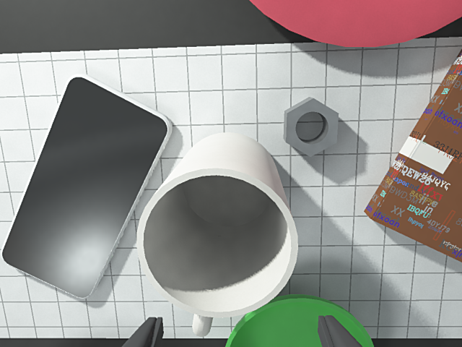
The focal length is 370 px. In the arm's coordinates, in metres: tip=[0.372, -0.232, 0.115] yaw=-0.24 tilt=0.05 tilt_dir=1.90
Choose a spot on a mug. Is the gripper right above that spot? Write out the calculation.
Mug: at (219, 231)
Where the gripper would land: (243, 210)
Offset right in the image: about -0.017 m
Offset up in the image: about -0.011 m
Image right, in the arm's axes = (cos(yaw), sin(yaw)) = (cos(-0.24), sin(-0.24)) = (0.971, -0.238)
Image up, in the arm's axes = (-sin(yaw), cos(yaw)) = (0.238, 0.971)
Move = offset right * image right + offset up * image up = -0.017 * (0.971, -0.238) + (-0.011) * (0.238, 0.971) = (-0.019, -0.007) m
Goal = tip + move = (0.372, -0.232) + (-0.019, -0.007) = (0.353, -0.239) m
Length of the move = sqrt((-0.019)^2 + (-0.007)^2) = 0.02025 m
Lined up (within 0.02 m)? 0.02025 >= 0.02, so no
